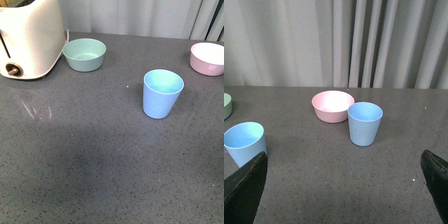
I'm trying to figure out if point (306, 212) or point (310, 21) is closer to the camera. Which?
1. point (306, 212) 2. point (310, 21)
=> 1.
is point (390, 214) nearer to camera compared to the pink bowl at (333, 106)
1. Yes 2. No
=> 1.
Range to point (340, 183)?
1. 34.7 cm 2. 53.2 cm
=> 1.
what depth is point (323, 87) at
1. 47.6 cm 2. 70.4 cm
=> 2.
